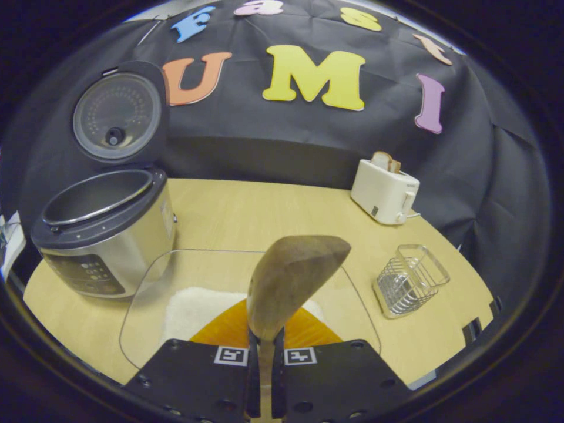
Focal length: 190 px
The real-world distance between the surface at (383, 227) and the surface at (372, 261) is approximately 200 mm.
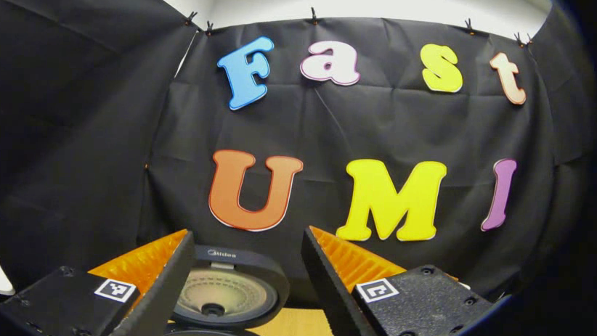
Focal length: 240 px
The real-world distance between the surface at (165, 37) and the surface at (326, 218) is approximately 1010 mm.
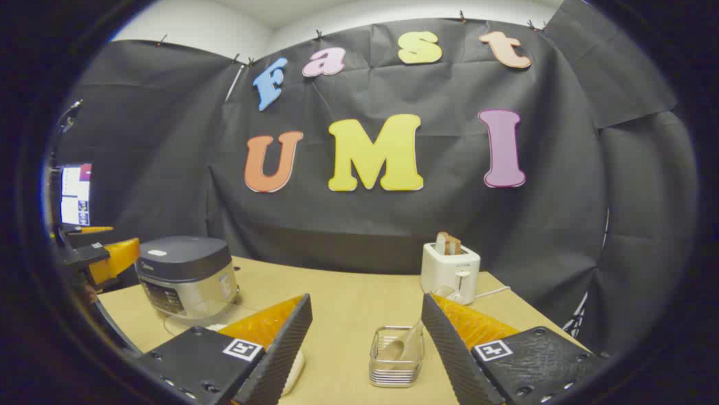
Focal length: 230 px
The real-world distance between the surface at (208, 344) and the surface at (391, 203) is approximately 749 mm.
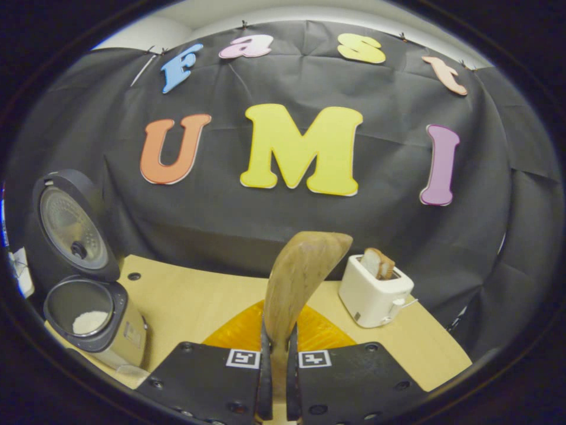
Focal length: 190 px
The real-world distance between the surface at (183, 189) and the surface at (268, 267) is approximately 438 mm.
